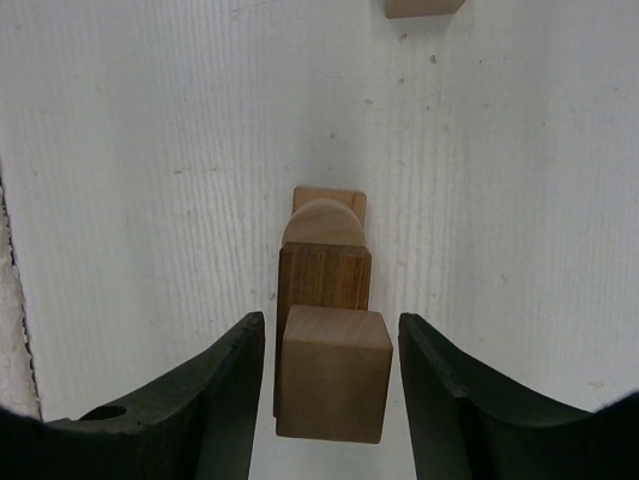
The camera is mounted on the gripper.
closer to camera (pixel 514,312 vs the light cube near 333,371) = light cube near 333,371
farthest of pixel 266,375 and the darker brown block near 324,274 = pixel 266,375
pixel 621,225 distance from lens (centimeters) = 20.4
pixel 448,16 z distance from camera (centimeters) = 19.3
